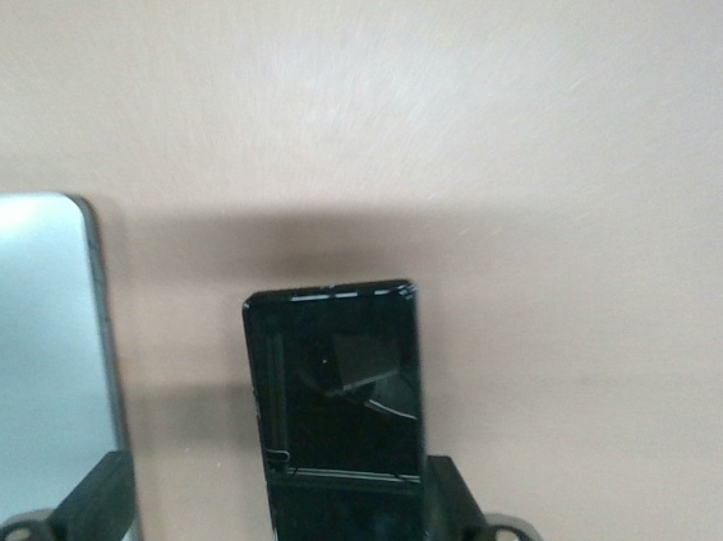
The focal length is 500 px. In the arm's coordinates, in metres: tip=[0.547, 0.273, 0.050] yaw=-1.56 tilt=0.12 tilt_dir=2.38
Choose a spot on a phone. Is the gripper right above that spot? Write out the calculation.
Phone: at (340, 414)
Where the gripper would land: (297, 414)
Error right in the image ≈ 0.017 m
Error up in the image ≈ 0.002 m
Image right, in the arm's axes = (cos(yaw), sin(yaw)) = (cos(-1.56), sin(-1.56)) = (0.011, -1.000)
Image up, in the arm's axes = (-sin(yaw), cos(yaw)) = (1.000, 0.011)
Move = error right × image right + error up × image up = 0.017 × (0.011, -1.000) + 0.002 × (1.000, 0.011) = (0.002, -0.017) m
New position = tip + move = (0.547, 0.273) + (0.002, -0.017) = (0.549, 0.256) m
Length of the move = √(0.002² + (-0.017)²) = 0.017 m
Lined up (within 0.02 m)? 0.017 < 0.02, so yes
